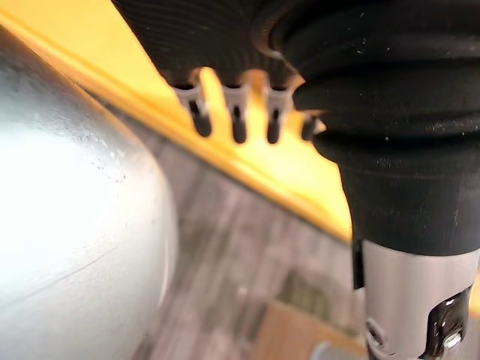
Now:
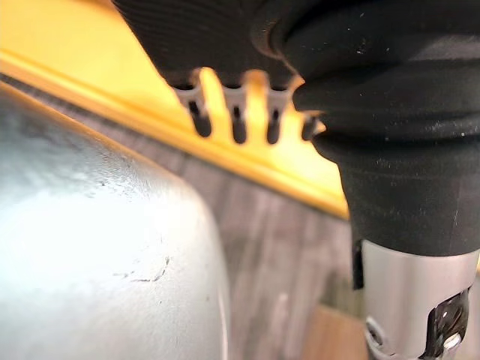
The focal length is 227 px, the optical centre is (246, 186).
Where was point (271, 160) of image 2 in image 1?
[246, 155]
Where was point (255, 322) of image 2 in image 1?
[211, 311]
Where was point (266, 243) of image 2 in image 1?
[232, 236]
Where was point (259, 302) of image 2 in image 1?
[217, 293]
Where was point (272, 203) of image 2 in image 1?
[243, 199]
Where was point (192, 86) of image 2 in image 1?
on the gripper
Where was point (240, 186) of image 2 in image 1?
[214, 178]
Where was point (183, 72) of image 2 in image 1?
on the gripper
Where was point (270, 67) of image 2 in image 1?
on the gripper
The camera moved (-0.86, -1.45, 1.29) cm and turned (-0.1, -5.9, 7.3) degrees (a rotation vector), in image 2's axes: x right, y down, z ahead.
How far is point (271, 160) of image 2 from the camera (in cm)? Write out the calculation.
Same point in image 1: (246, 155)
Lens distortion: small
Corrected for the turn = (246, 155) rotated by (0.1, 5.9, -7.3) degrees = (265, 153)
Disparity in y = 153 − 160 = -7 px, too small to triangulate
Estimated depth ≈ 41.6 cm
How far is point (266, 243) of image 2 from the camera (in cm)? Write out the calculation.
Same point in image 1: (232, 236)
Lens distortion: small
Corrected for the turn = (232, 236) rotated by (0.1, 5.9, -7.3) degrees = (262, 235)
Disparity in y = 235 − 243 = -8 px, too small to triangulate
Estimated depth ≈ 56.0 cm
